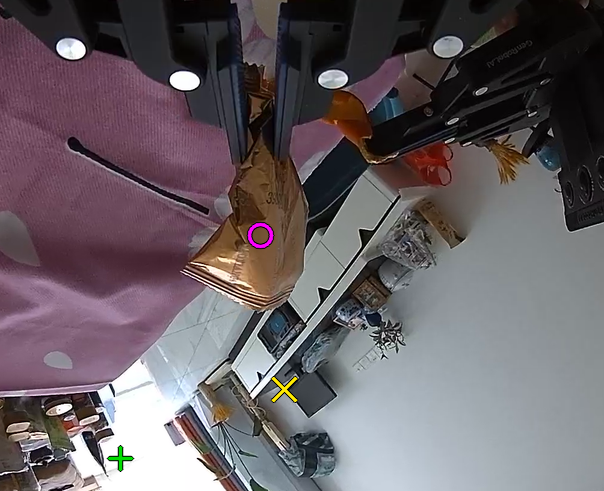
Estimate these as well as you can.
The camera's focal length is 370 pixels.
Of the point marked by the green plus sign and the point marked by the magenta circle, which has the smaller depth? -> Looking at the point marked by the green plus sign and the point marked by the magenta circle, what sits nearer the lens is the point marked by the magenta circle.
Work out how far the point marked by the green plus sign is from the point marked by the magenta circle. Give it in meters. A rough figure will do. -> The actual distance between the point marked by the green plus sign and the point marked by the magenta circle is close to 4.4 m.
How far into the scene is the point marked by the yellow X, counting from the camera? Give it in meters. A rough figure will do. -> Along the camera's viewing axis, the point marked by the yellow X is 3.0 m out.
